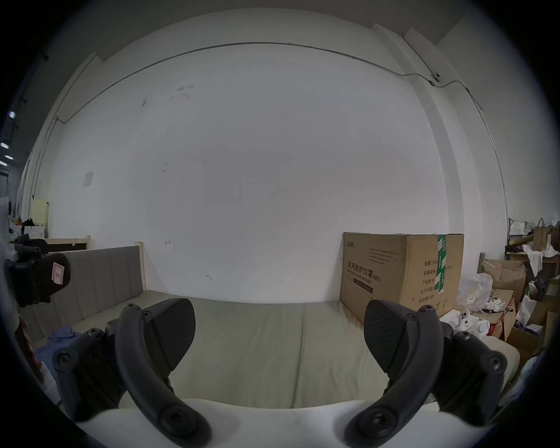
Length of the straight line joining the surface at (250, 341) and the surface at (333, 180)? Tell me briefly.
Around 43 inches.
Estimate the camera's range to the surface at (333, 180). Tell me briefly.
Close to 43 inches.
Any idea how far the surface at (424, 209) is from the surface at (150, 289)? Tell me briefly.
96 inches or so.
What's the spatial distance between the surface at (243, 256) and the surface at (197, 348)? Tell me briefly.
approx 25 inches
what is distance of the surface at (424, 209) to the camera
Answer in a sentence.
That's 44 inches.
